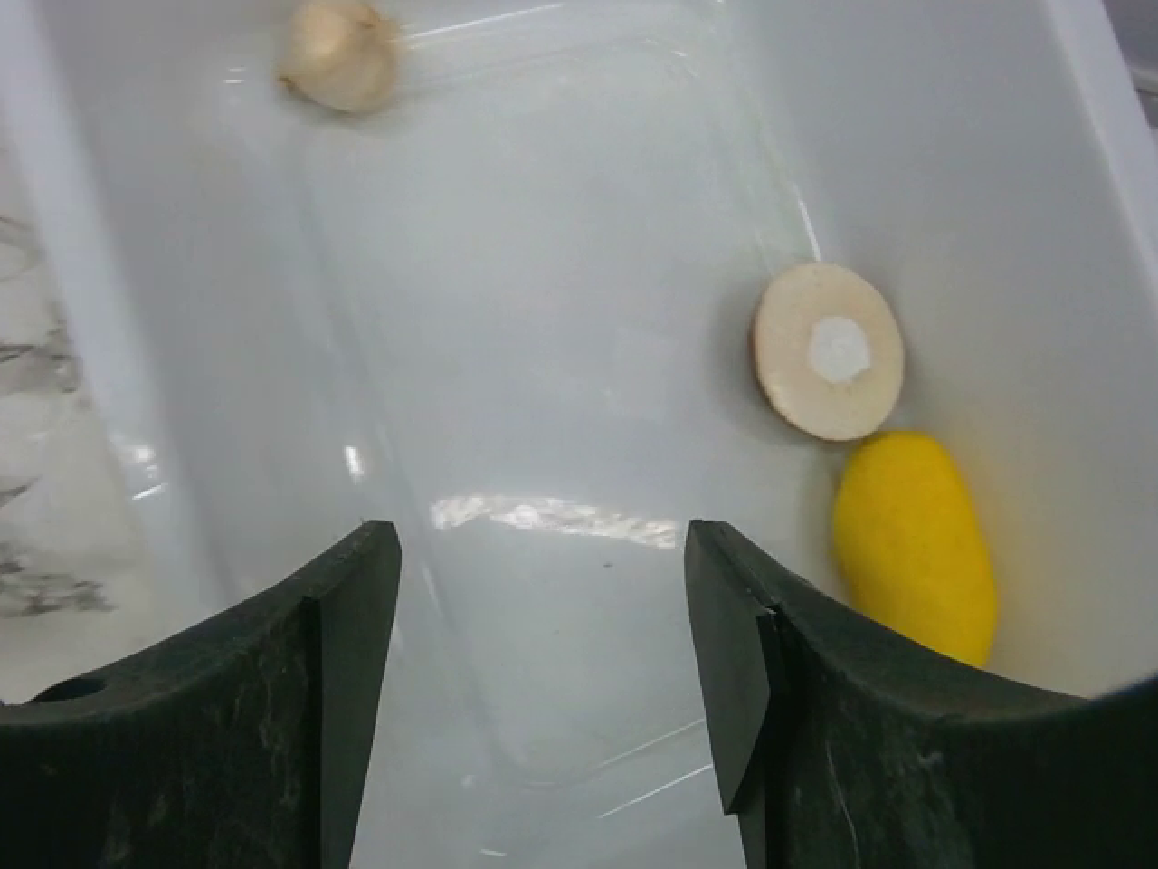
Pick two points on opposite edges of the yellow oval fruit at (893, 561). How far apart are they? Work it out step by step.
Physical span ~ 6.0 cm
Edge pixels: (845, 578), (981, 533)
Apparent span = sqrt((981 - 845)**2 + (578 - 533)**2) = 143 px
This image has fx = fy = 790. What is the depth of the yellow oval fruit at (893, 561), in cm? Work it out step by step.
Distance from the camera = focal length * physical span / apparent span = 790 * 6.0 / 143 = 33.1 cm
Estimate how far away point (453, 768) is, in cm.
32.6
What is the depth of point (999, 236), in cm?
29.7
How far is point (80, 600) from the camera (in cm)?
30.2
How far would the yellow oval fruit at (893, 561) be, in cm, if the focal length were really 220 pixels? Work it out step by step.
Distance from the camera = focal length * physical span / apparent span = 220 * 6.0 / 143 = 9.2 cm
